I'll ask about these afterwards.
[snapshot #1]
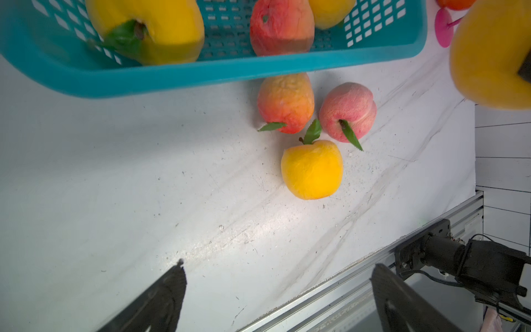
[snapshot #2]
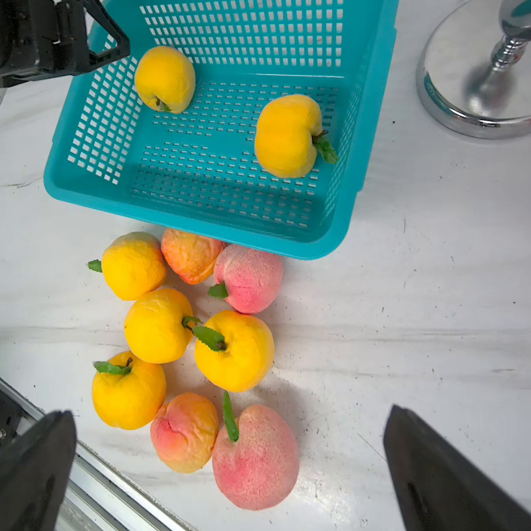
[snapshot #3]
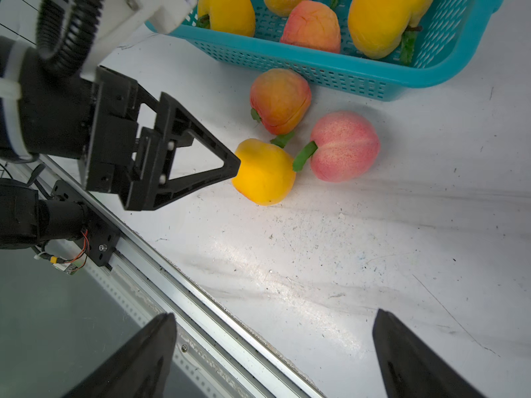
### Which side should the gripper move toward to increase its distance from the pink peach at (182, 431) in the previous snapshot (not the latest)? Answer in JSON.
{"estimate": "right"}

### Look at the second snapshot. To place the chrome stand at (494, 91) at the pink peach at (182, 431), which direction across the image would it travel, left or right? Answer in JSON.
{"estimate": "left"}

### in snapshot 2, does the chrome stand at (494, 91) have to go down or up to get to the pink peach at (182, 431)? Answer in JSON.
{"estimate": "down"}

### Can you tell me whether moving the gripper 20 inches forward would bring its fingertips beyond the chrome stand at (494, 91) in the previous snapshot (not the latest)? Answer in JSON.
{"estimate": true}

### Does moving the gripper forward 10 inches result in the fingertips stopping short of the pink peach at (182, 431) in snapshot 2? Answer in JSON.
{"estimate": false}

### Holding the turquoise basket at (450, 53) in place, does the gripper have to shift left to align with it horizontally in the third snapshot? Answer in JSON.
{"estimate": false}

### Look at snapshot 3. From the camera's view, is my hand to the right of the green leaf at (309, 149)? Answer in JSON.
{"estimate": false}

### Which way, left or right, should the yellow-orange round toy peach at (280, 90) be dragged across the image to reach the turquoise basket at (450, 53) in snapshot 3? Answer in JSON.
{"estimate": "right"}

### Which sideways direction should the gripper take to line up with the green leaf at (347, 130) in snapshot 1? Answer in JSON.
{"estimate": "right"}

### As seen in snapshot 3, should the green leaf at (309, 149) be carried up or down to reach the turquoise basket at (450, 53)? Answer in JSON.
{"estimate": "up"}

